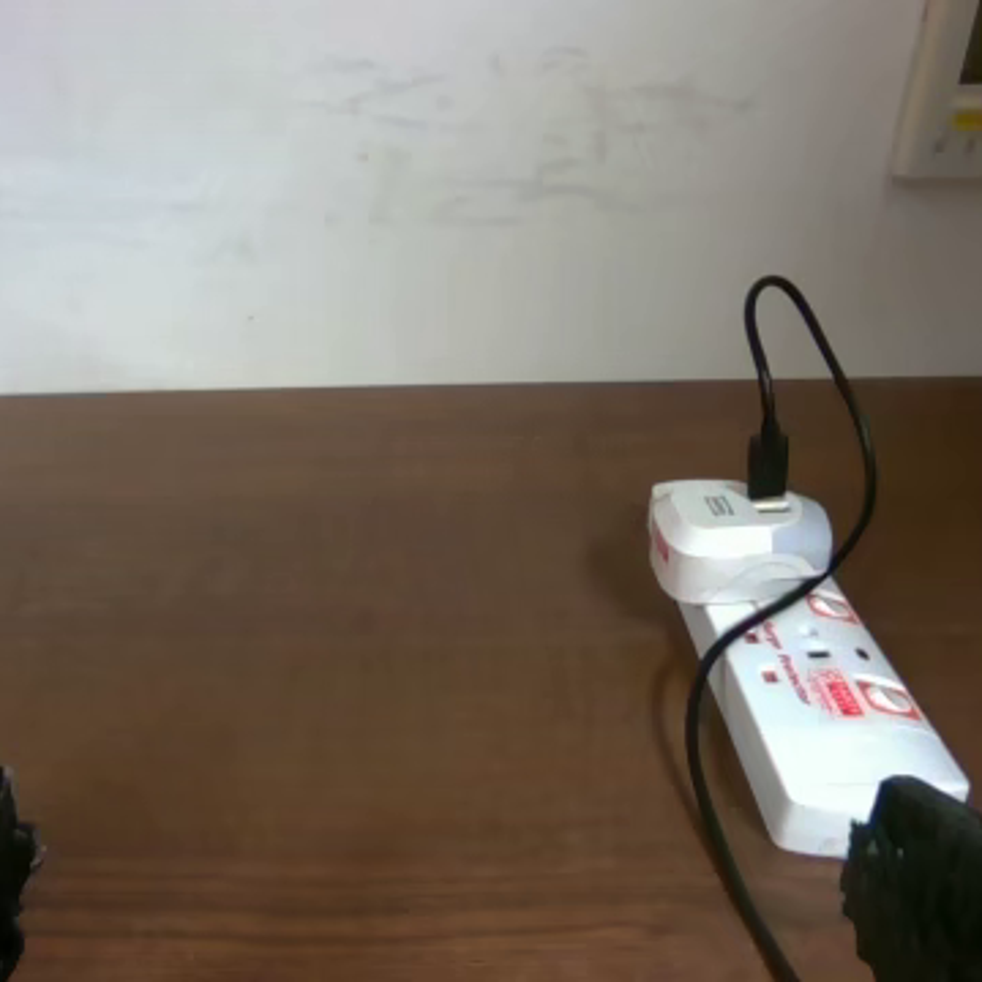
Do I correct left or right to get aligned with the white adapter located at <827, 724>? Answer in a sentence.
In this image, the white adapter located at <827, 724> sits on the gripper's right.
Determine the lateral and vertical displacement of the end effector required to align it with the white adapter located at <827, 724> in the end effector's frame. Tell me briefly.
Move the gripper 12.9cm to the right and 12.8cm down.
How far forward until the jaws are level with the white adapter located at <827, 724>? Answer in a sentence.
Along the tool axis, the white adapter located at <827, 724> sits beyond the tool tip by 17.1cm.
